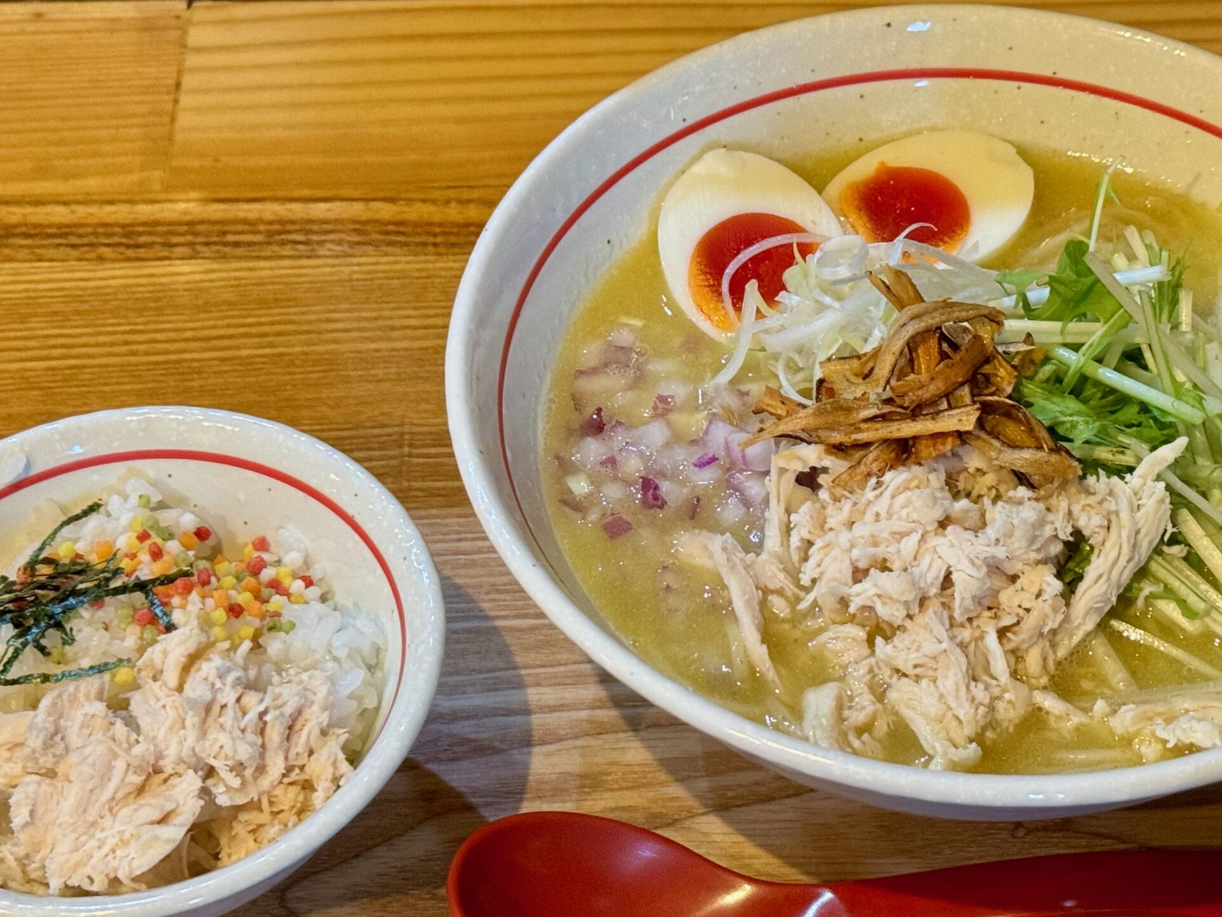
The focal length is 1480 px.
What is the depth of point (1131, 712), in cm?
29.2
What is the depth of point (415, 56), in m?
0.43
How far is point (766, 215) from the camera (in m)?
0.36
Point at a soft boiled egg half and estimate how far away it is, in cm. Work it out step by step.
Location: (936, 191)
Edge pixels: (822, 193), (1031, 191)
Span in pixels = √((1031 − 822)² + (193 − 191)²) = 209 px
Physical span ≈ 5.1 cm
Distance from the camera = focal length × physical span / span in pixels = 1480 × 5.1 / 209 = 36.1 cm
